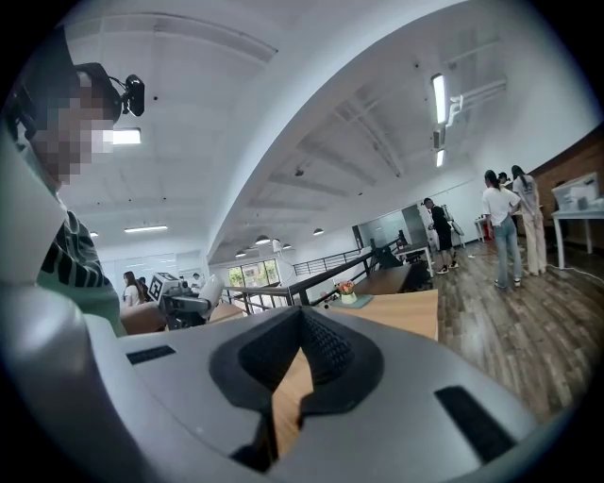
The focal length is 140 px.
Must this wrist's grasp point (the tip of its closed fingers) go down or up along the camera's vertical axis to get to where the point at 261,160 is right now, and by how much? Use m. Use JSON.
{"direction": "up", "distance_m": 0.763}

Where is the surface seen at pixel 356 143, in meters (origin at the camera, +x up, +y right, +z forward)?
(2.410, 1.356, 3.087)

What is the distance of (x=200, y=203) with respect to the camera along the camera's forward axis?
12.997ft

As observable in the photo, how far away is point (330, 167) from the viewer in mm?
3962

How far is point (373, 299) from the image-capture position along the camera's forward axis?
3.388ft

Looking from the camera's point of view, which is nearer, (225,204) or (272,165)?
(272,165)

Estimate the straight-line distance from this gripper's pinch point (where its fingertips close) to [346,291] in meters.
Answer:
1.08

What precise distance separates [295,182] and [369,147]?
2.39 meters

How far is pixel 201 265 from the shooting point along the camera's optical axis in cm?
438.6

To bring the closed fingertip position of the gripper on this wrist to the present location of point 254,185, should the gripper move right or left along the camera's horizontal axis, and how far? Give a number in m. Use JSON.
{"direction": "left", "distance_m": 0.542}

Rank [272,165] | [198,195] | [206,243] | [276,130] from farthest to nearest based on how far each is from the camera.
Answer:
[206,243] → [198,195] → [272,165] → [276,130]

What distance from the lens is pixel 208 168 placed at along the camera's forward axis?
2754 millimetres

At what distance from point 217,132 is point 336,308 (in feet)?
10.48

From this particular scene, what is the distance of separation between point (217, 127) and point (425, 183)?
6657 millimetres

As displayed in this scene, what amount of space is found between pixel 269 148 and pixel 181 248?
4962mm

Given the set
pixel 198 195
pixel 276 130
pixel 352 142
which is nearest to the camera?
pixel 276 130

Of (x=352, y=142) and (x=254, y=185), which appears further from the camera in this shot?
(x=352, y=142)

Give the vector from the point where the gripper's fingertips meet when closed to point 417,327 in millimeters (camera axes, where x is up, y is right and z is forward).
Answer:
(-364, 547, 389)

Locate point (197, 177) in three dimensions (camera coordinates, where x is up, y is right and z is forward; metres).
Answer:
(1.527, -2.610, 2.919)

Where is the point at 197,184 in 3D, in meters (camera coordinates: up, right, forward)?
(1.446, -2.770, 3.133)

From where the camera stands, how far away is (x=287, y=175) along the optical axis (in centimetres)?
390.9

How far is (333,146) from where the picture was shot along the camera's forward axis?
311.6cm

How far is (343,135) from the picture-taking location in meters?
2.76

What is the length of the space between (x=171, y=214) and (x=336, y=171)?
19.104 feet

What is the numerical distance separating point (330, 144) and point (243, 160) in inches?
96.90

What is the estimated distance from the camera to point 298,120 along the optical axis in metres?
0.84

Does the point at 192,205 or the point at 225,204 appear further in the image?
the point at 192,205
